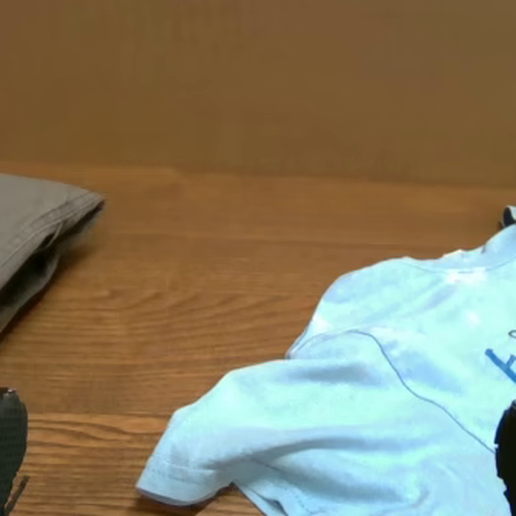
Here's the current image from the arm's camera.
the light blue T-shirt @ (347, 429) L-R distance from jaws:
Right 4.6cm.
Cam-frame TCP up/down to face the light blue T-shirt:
Down.
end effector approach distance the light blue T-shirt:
13.8cm.
